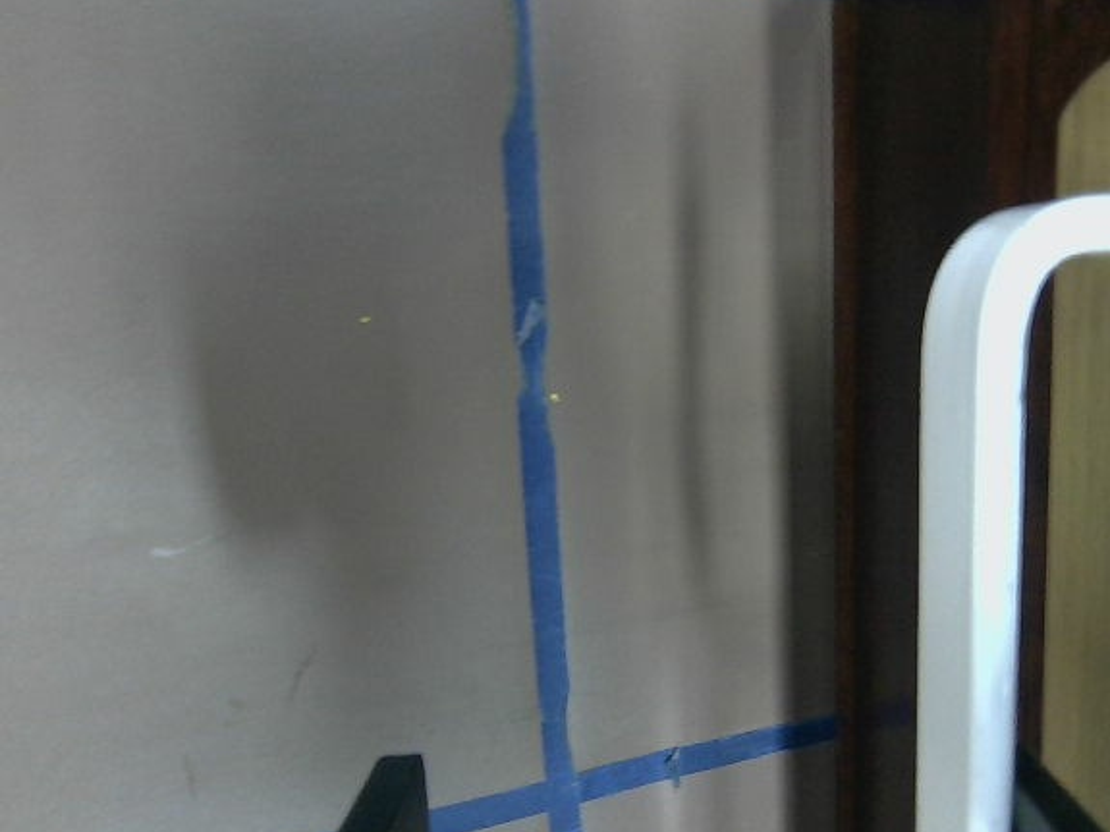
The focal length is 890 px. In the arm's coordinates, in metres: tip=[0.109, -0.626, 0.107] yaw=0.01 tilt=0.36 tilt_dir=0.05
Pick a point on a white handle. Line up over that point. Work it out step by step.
White handle: pixel (989, 282)
Where the gripper would land: (531, 609)
Gap right in the picture ≈ 0.034 m
Gap up in the picture ≈ 0.084 m
Picture right, in the arm's axes = (cos(yaw), sin(yaw)) = (cos(0.01), sin(0.01)) = (1.000, 0.010)
Picture up, in the arm's axes = (-sin(yaw), cos(yaw)) = (-0.010, 1.000)
Move = gap right × picture right + gap up × picture up = 0.034 × (1.000, 0.010) + 0.084 × (-0.010, 1.000) = (0.033, 0.084) m
Target = tip + move = (0.109, -0.626) + (0.033, 0.084) = (0.142, -0.542) m
Length of the move = √(0.033² + 0.084²) = 0.090 m
Lined up to begin with (within 0.02 m)? 0.090 ≥ 0.02, so no
